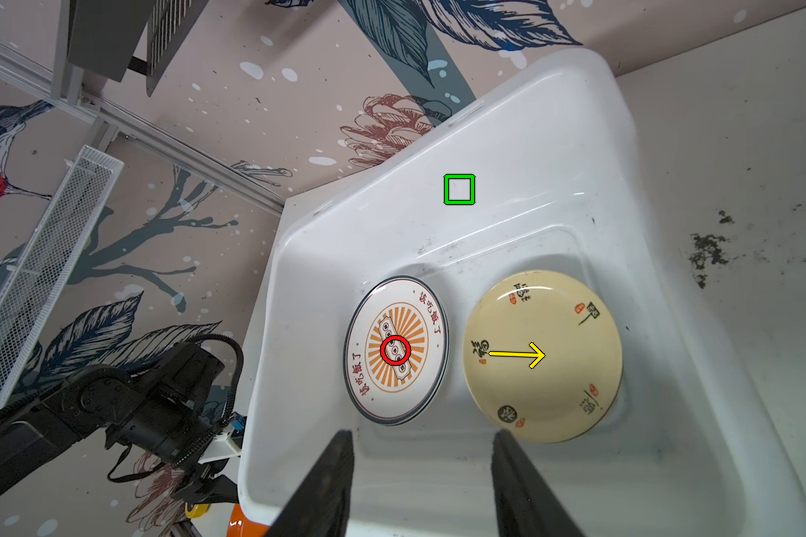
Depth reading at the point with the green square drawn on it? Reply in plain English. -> It's roughly 34.8 cm from the lens.
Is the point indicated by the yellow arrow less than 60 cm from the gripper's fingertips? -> Yes.
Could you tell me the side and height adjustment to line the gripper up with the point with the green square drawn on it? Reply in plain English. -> 4.6 cm to the right and 0.6 cm up in the gripper frame.
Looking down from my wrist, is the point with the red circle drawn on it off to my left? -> Yes.
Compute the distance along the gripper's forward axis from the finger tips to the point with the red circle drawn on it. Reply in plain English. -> Around 26.4 cm forward.
